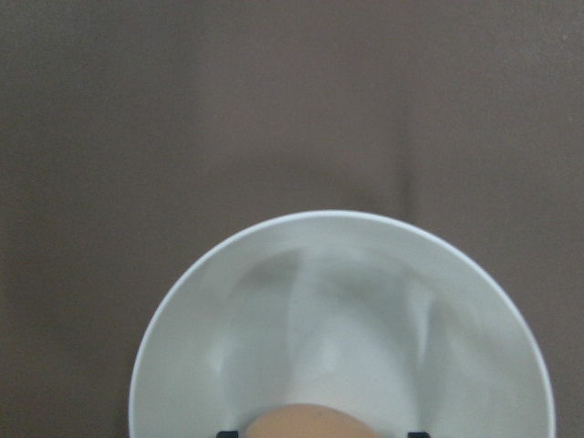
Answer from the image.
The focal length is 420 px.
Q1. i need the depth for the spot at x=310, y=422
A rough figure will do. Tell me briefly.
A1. Approximately 153 millimeters.

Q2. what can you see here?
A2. a white bowl, a rounded orange-tan thing, a dark brownish surface

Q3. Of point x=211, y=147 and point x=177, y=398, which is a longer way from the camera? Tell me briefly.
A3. Point x=211, y=147, by depth.

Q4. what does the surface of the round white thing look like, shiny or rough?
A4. it looks smooth and a bit shiny, maybe ceramic or plastic.

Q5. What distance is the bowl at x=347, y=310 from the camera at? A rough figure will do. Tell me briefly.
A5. Roughly 165 millimeters from the viewpoint.

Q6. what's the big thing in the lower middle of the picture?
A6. it's a white bowl.

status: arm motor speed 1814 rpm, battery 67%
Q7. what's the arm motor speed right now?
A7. the arm motor speed is 1814 rpm.

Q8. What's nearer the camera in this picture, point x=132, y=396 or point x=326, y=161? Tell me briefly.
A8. It looks like point x=132, y=396 is nearer.

